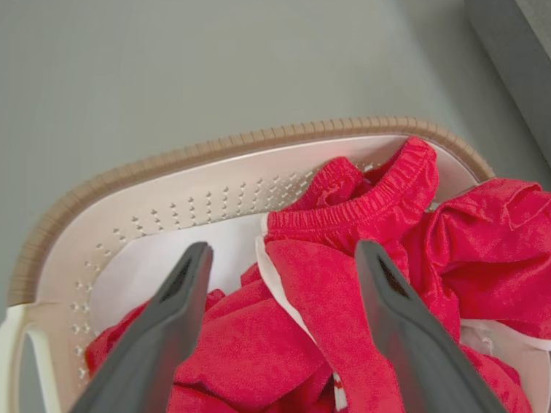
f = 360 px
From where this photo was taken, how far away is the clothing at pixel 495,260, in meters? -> Around 0.199m
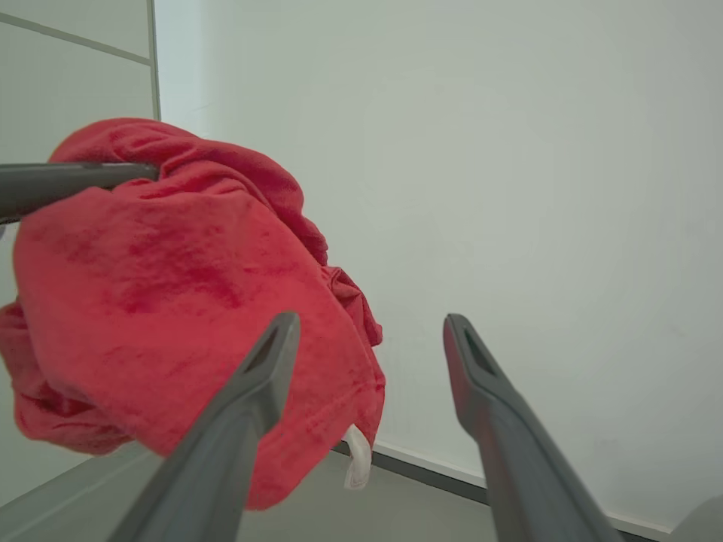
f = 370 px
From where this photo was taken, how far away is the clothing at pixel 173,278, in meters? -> Around 0.153m
